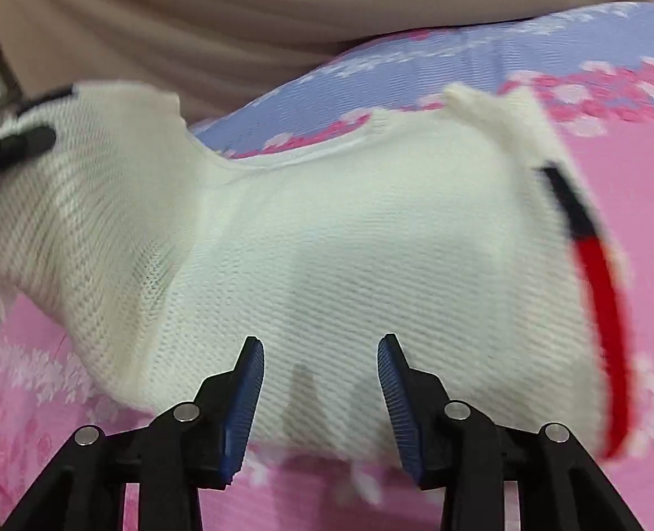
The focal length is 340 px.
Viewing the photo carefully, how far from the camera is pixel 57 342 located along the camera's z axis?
14.96 inches

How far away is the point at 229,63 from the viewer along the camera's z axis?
60.0cm

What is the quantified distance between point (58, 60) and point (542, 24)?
973mm

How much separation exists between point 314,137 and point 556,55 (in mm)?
321

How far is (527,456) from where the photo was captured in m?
0.064

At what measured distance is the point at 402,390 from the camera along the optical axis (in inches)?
3.46

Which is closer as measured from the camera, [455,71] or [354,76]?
[455,71]

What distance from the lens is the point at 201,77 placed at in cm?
62.9

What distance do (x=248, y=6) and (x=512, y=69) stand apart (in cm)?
45.0

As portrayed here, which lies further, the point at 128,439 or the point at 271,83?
the point at 271,83

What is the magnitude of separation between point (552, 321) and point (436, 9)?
552 mm

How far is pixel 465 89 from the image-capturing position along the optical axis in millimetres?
231

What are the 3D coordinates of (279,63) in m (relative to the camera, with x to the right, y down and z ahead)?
(-0.092, -0.403, 0.607)

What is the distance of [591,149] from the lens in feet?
0.621

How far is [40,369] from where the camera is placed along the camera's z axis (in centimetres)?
34.7

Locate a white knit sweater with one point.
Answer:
(347, 249)

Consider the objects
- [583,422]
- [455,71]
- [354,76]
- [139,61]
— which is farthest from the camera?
[139,61]

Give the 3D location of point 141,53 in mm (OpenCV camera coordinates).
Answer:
(-389, -450, 559)
